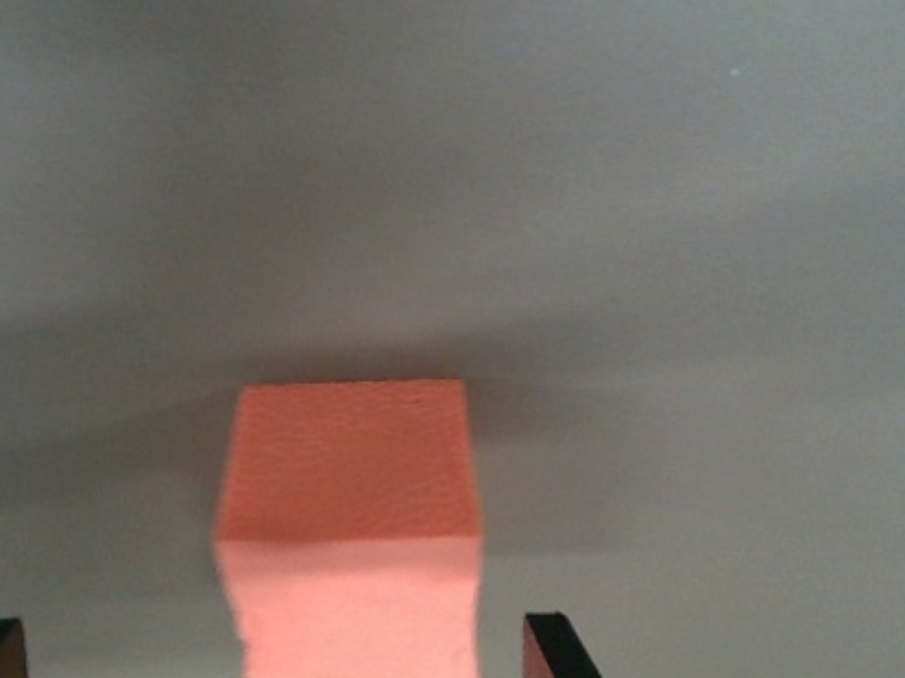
How far do the arm's fingertips sit from the orange block (inches)? Tell me briefly.
1.4 in.
